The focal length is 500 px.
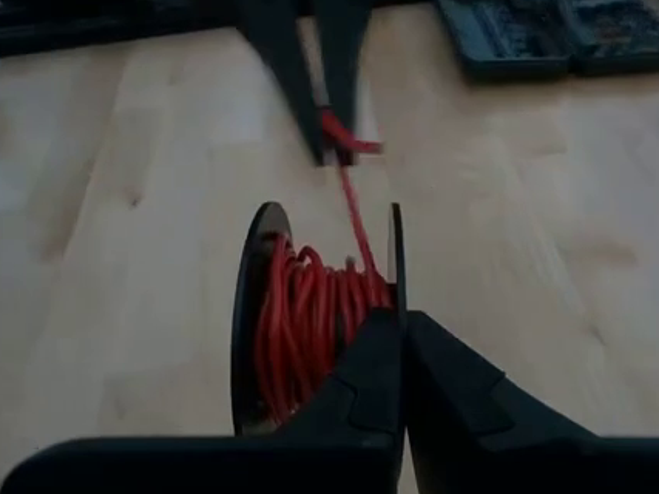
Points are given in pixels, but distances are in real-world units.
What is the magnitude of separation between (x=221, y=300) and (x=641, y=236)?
9.88 inches

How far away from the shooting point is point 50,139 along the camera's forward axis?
409 millimetres

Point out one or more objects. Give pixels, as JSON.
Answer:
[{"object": "thin red cord", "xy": [314, 321]}]

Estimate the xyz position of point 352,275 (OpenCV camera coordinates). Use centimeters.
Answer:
(0.6, 0.7, 12.0)

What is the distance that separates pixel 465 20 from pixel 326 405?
0.452 m

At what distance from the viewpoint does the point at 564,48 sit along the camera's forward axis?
0.393 metres

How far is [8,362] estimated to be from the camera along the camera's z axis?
0.280 metres

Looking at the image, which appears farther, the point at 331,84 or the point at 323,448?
the point at 331,84

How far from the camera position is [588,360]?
0.245 m

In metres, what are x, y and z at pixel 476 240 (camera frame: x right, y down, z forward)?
(0.089, -0.004, 0.301)

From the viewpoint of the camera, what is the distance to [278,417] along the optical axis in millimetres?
110

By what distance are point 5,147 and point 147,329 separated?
23.6cm

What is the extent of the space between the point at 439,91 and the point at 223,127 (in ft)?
0.573

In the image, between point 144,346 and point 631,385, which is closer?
point 631,385

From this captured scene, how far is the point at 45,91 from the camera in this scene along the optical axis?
0.456 m

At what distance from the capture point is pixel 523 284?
10.90 inches

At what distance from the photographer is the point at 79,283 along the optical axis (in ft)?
1.019

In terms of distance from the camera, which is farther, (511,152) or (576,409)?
(511,152)
